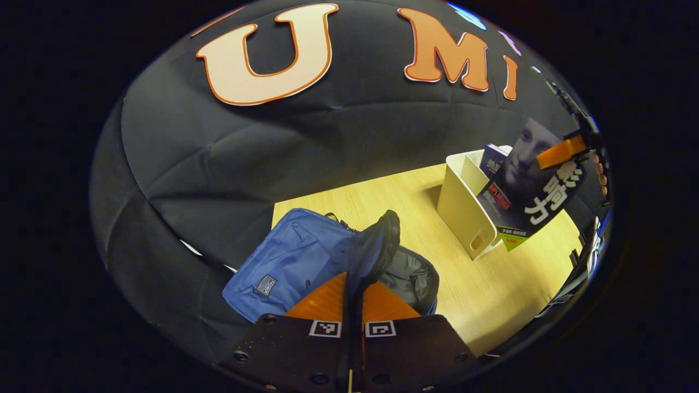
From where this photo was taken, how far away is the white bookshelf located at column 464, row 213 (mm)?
368mm.
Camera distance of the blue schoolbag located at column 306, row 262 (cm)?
31.9cm from the camera.
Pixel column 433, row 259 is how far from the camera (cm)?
It's about 39.4cm away.
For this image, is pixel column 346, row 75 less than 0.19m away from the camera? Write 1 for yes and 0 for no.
0
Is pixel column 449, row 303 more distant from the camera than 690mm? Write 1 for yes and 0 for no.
0
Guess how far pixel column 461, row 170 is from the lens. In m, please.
Close to 0.434m.
